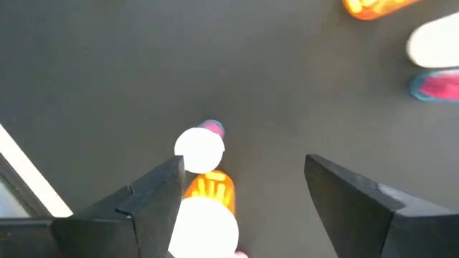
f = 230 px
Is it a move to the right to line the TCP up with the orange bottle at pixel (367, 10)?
Yes.

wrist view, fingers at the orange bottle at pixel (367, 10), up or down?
Up.

